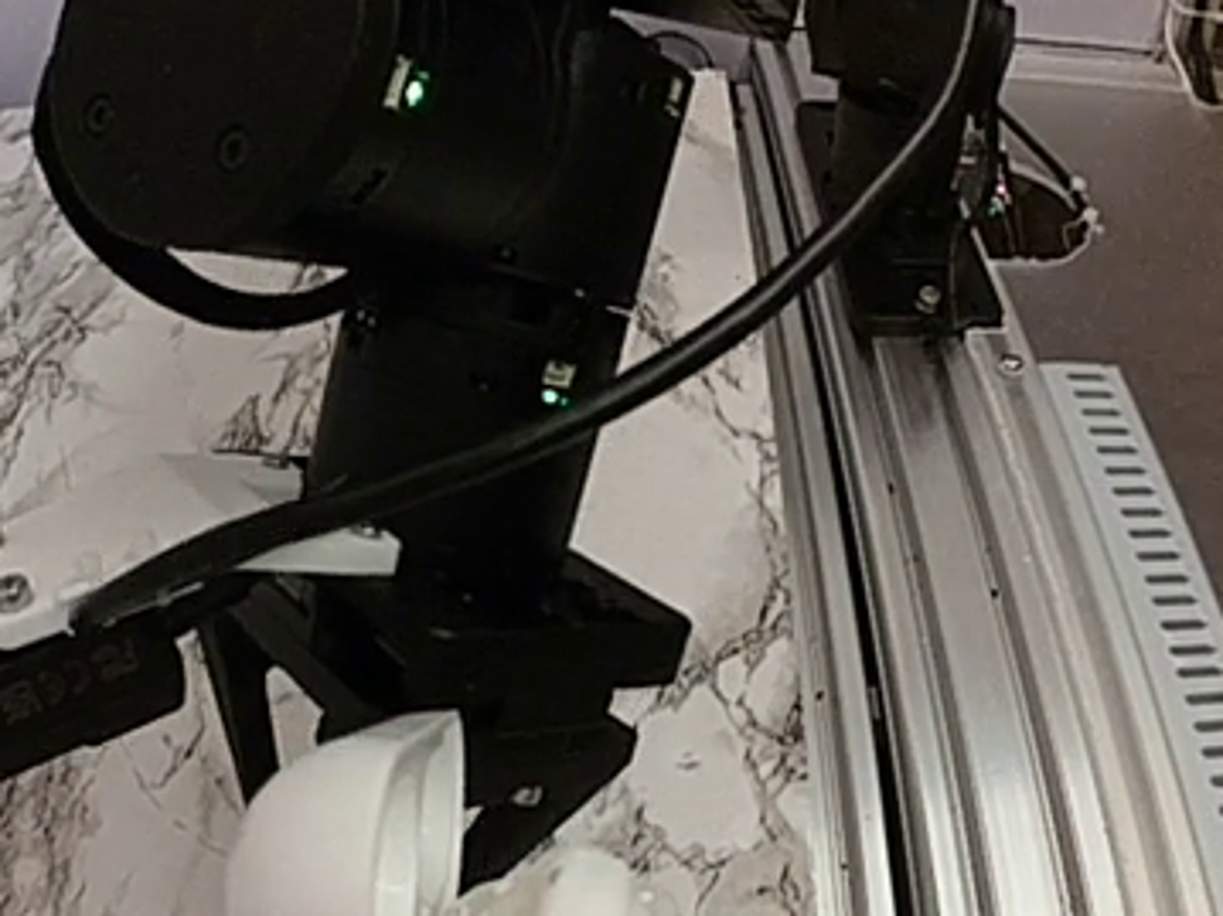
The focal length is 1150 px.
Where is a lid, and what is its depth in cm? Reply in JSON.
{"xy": [345, 870], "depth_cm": 7.7}
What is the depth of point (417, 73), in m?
0.142
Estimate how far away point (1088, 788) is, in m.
0.321
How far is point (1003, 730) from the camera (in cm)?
33.8
